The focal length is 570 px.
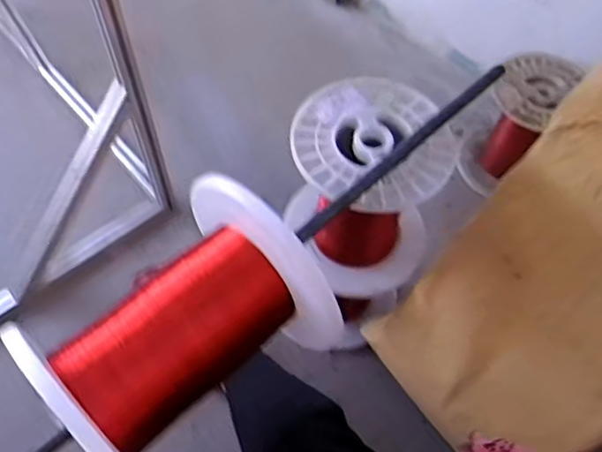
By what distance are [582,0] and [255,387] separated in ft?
3.121

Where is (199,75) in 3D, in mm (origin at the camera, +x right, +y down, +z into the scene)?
(-331, -492, 1866)

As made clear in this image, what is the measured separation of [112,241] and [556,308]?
2.506 feet

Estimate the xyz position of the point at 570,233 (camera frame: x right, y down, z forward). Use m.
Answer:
(0.318, 0.009, 0.673)

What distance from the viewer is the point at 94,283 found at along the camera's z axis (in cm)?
106.7

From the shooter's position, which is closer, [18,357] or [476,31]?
[18,357]

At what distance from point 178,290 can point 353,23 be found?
3.641 ft

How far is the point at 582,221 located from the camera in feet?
2.173

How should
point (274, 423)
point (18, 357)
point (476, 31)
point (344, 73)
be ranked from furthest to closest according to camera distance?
point (344, 73) → point (476, 31) → point (274, 423) → point (18, 357)

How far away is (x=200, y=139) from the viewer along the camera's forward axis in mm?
2004

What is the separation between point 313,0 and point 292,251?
114.8cm

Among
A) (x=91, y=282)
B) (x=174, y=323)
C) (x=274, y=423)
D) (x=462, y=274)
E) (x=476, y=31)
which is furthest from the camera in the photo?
(x=476, y=31)

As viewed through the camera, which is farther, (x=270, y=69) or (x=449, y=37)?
(x=270, y=69)

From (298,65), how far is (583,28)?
0.771m

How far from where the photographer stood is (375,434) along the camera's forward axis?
1007 millimetres

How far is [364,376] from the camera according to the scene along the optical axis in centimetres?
99.2

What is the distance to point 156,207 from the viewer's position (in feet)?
3.544

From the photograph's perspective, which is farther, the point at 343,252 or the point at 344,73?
the point at 344,73

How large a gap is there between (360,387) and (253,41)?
3.669 feet

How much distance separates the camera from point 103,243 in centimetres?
106.5

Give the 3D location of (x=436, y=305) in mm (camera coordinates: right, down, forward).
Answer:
(190, 112, 801)

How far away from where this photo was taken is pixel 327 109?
2.346ft

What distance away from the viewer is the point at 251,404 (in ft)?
2.160
